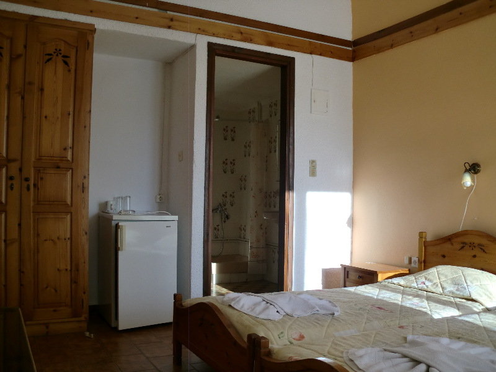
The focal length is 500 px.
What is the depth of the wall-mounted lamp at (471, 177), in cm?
355.9
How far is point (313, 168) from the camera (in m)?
4.597
